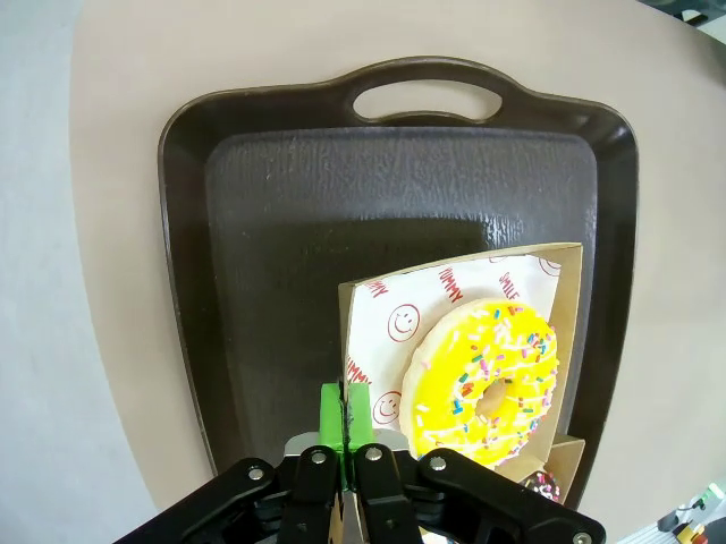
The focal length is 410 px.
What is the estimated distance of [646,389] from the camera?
1.021 ft

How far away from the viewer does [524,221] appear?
9.79 inches

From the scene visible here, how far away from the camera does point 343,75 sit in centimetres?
19.5

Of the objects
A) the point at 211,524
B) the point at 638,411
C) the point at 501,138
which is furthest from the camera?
the point at 638,411

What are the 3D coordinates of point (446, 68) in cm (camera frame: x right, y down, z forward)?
(4.7, -10.9, 19.0)

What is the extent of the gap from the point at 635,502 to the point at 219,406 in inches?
18.89

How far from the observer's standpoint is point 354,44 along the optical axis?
211 mm

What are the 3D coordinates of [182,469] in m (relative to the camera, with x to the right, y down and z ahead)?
(-0.124, 0.136, 0.256)

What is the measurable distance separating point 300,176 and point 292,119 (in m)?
0.032

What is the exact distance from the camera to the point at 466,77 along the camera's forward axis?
0.645 ft

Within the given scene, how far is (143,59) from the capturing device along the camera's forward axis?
0.193 metres

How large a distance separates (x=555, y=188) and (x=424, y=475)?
22.0 centimetres

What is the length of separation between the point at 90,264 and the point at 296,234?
130 mm

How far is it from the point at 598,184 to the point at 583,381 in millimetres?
150

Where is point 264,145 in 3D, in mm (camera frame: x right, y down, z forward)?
(-51, -75, 218)

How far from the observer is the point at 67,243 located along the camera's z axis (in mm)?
210

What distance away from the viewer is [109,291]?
8.69 inches

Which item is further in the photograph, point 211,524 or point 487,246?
point 487,246

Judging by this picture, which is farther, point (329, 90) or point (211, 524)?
point (329, 90)

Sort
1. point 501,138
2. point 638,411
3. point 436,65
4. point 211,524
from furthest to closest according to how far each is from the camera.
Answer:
point 638,411 > point 501,138 > point 436,65 > point 211,524

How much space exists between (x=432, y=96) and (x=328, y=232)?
10.2 centimetres

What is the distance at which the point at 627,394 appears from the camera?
307mm

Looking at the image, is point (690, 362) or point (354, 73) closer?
point (354, 73)
